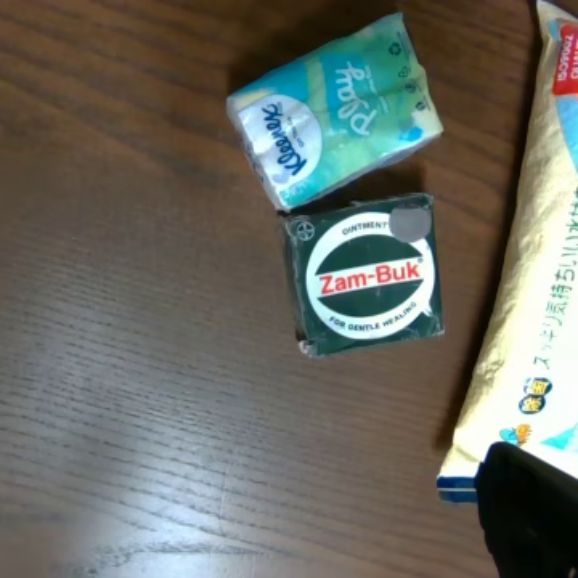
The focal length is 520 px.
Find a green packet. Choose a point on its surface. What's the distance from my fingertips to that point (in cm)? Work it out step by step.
Where the fingertips would meet: at (217, 474), depth: about 9.5 cm
Green packet: at (334, 114), depth: about 20.3 cm
Ahead = object depth - fingertip depth = 20.3 - 9.5 = 10.8 cm
Right of the fingertips: about 4.5 cm
Down from the fingertips: about -10.2 cm
Total distance = sqrt(ahead^2 + right^2 + down^2) = sqrt(10.8^2 + 4.5^2 + (-10.2)^2) = 15.5 cm
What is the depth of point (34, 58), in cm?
22.6
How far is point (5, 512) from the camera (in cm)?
26.7
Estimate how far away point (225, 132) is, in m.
0.234
